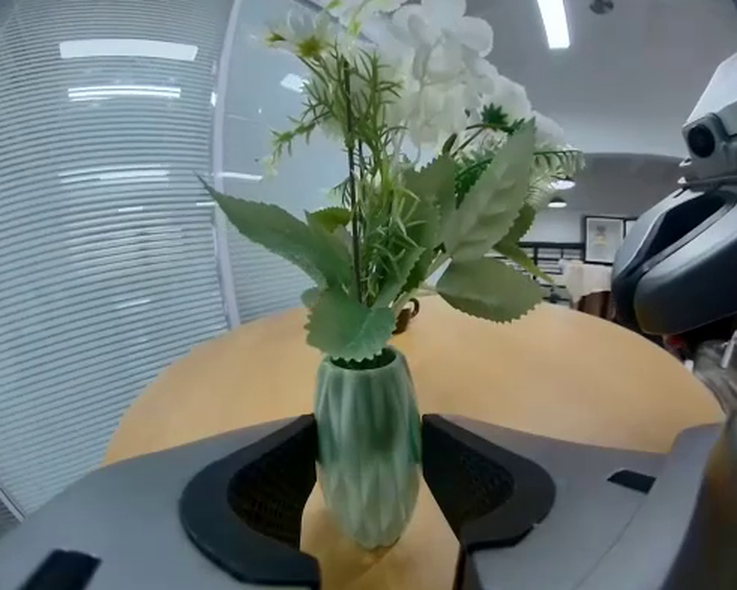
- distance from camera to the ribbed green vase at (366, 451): 0.077 meters
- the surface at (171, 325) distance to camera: 0.566 meters
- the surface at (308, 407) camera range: 0.238 meters
